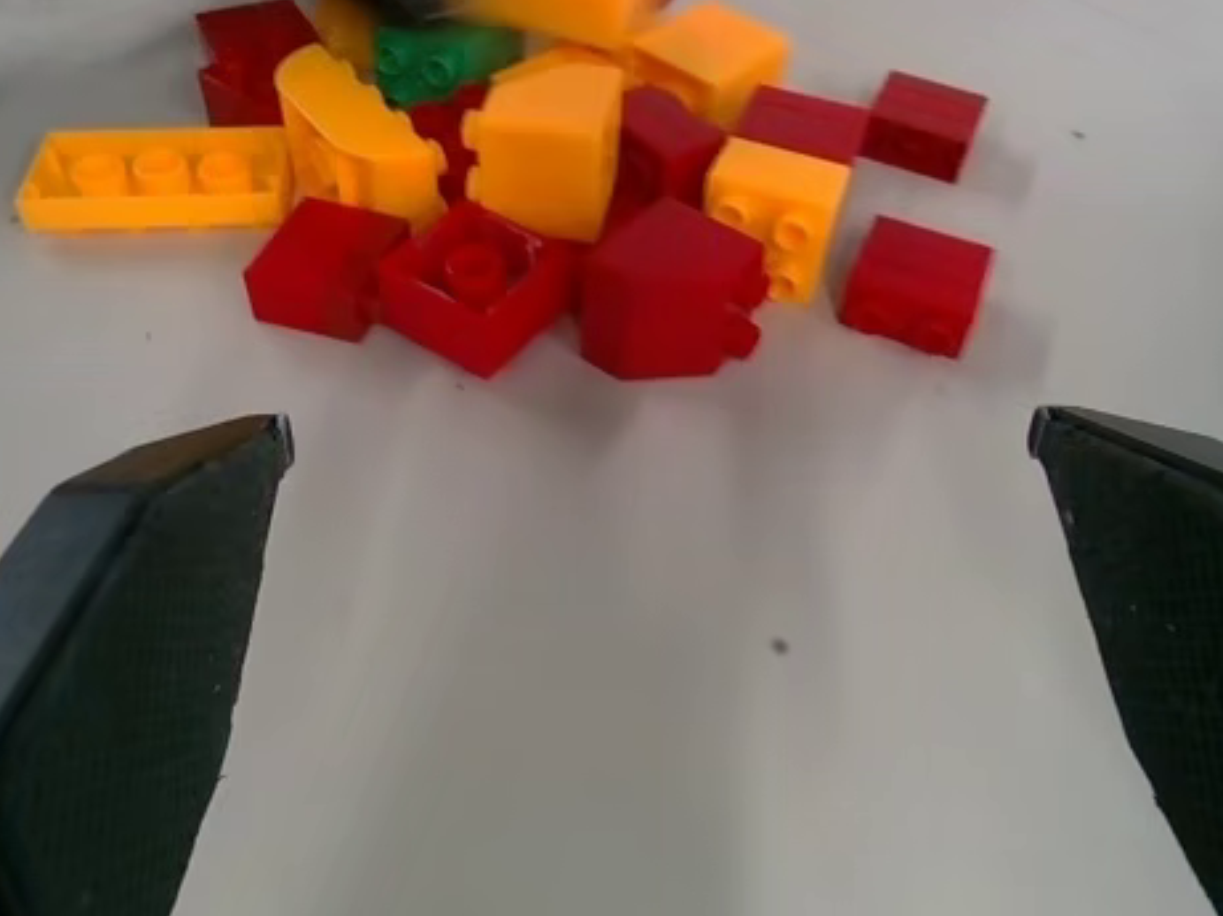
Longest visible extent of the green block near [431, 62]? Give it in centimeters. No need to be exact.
roughly 4 cm
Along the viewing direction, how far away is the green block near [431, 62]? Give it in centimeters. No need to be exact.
roughly 28 cm
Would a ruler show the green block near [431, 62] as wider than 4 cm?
no
